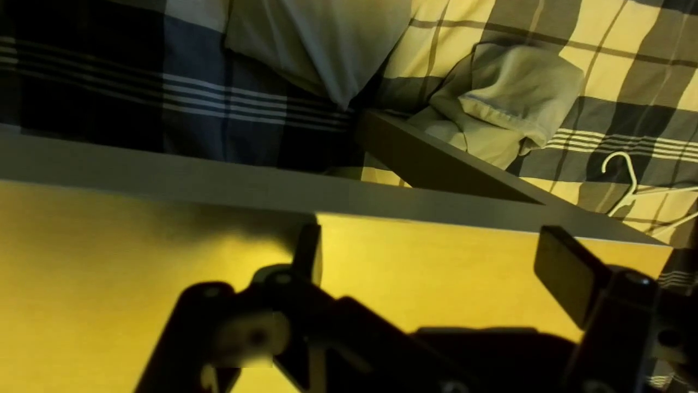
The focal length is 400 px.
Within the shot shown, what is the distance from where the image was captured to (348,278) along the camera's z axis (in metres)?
0.172

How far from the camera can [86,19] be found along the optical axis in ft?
1.333

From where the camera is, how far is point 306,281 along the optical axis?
0.115m

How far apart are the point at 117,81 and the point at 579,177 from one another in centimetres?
76.9

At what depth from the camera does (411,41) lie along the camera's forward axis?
0.556m

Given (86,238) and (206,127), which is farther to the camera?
(206,127)

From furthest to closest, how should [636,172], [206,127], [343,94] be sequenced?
[636,172]
[343,94]
[206,127]

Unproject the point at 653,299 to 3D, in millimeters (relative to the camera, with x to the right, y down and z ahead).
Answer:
(79, 27, 105)

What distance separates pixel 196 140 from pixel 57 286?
0.364m

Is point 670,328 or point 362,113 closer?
point 670,328

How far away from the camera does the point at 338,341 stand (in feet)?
0.280

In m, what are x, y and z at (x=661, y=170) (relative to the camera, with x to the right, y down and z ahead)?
(0.630, -0.056, 0.816)

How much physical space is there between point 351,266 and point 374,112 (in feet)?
1.366

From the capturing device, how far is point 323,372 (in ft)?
0.326

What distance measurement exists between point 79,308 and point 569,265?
170 mm

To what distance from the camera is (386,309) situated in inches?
7.31

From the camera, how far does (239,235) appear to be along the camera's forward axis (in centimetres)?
14.8
